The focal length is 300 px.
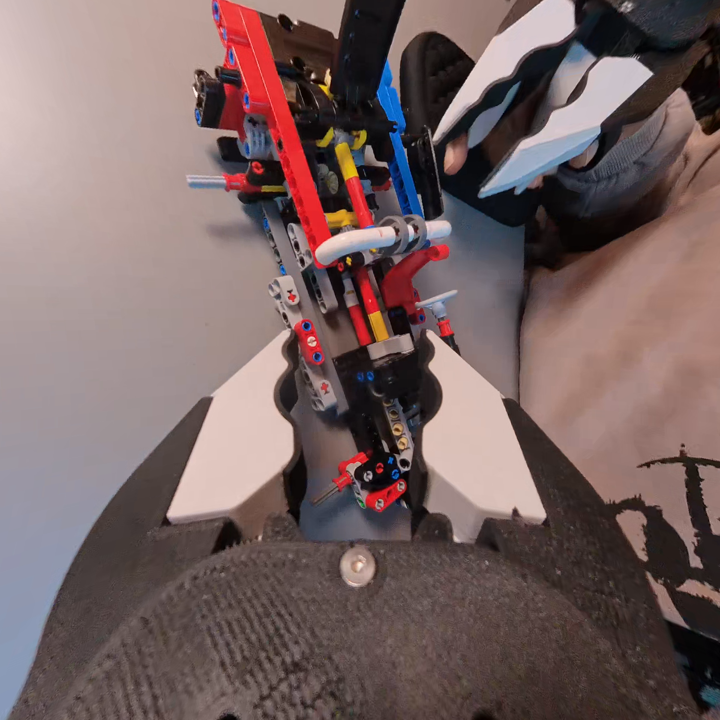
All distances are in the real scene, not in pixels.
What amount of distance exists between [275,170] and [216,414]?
11.7 cm

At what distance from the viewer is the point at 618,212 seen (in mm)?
283

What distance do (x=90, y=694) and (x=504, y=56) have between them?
0.861 feet

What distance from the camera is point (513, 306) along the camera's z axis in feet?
0.988

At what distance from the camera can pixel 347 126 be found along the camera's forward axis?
0.441ft

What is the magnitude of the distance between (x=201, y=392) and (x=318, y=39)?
0.168 meters

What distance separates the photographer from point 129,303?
0.413 feet

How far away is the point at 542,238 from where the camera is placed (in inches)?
13.76

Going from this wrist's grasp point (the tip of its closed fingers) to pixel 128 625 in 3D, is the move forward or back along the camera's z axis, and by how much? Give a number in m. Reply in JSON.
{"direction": "back", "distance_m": 0.109}

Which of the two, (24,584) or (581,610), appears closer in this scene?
(581,610)

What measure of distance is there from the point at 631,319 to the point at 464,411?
0.233 meters

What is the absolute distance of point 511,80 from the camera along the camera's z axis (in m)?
0.161

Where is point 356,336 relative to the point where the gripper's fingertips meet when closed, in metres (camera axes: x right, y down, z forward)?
(-0.002, 0.001, 0.022)

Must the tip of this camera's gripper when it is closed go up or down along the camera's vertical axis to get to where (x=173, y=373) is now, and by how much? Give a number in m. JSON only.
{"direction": "down", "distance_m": 0.020}

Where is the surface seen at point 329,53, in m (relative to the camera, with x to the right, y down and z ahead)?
(-0.014, -0.141, 0.139)

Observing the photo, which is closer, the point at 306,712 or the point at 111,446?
the point at 306,712

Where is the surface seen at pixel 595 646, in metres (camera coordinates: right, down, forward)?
(0.033, 0.040, 0.042)

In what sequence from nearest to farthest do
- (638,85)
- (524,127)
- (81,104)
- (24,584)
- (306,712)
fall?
(306,712) → (24,584) → (81,104) → (638,85) → (524,127)

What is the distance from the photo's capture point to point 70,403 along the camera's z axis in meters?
0.113

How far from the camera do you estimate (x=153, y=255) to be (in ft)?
0.436

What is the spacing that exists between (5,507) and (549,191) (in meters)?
0.423

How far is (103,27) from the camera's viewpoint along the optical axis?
0.131 meters

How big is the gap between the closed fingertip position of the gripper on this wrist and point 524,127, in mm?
220

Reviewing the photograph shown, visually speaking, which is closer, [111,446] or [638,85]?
[111,446]

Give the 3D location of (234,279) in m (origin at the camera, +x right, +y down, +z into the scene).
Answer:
(-0.063, -0.040, 0.151)

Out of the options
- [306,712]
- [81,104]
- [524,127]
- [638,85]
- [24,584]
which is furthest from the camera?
[524,127]

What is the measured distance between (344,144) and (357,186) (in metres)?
0.019
